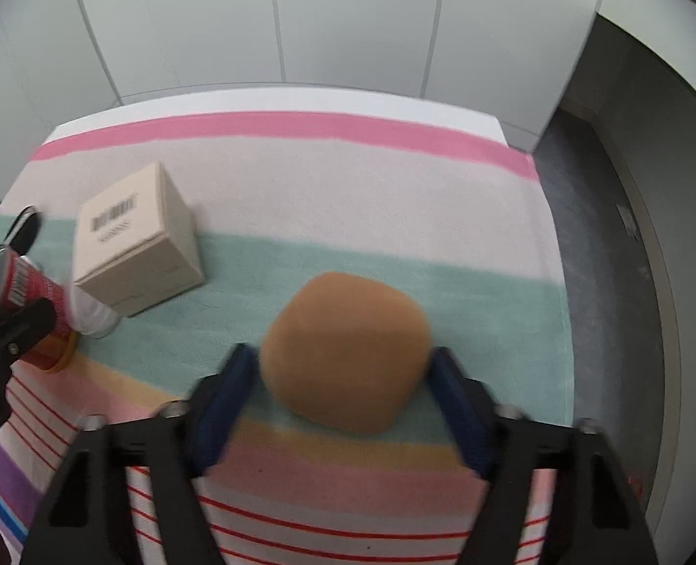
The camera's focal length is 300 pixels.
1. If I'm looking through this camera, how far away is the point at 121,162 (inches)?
6.9 in.
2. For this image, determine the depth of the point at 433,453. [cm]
10.8 cm.
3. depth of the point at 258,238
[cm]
14.8 cm.
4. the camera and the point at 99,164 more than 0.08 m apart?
Yes.
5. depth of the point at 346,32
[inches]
26.0 in.
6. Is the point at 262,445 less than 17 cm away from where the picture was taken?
Yes.
